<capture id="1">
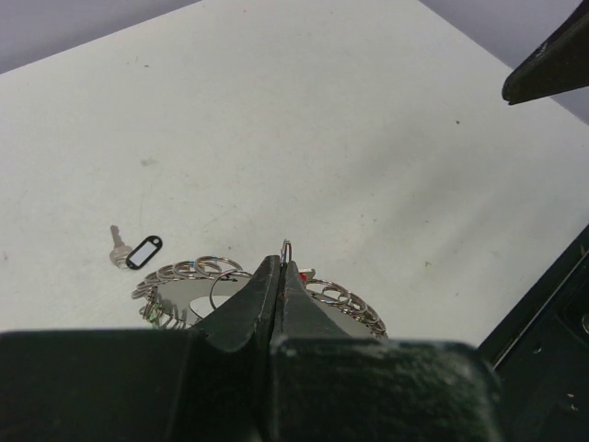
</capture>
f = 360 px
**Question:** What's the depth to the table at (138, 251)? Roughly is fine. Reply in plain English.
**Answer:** The depth is 42 centimetres.

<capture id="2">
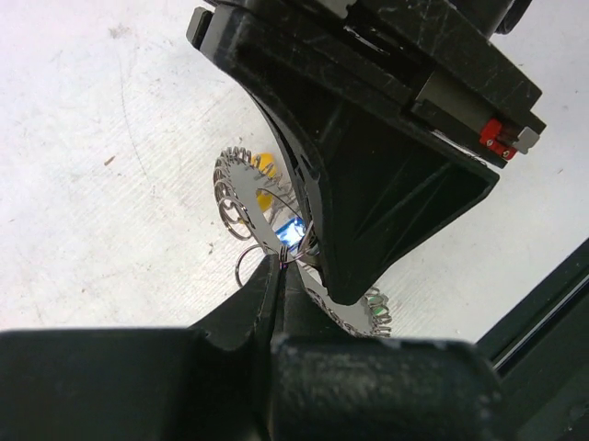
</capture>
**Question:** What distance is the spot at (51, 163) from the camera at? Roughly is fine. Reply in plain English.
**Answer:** The camera is 35 centimetres from the spot at (51, 163).

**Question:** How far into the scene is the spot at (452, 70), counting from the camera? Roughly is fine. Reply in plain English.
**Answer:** 9 centimetres, roughly.

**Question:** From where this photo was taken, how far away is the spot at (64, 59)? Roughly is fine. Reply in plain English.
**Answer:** It's 36 centimetres away.

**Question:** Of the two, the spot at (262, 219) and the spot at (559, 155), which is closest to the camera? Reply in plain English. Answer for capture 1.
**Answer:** The spot at (262, 219) is closest.

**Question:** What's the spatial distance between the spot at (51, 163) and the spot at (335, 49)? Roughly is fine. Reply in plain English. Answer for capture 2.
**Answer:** Close to 36 centimetres.

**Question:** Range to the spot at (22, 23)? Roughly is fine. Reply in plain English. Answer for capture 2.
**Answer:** 36 centimetres or so.

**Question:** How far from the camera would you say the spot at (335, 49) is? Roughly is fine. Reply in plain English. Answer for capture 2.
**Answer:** 8 centimetres.

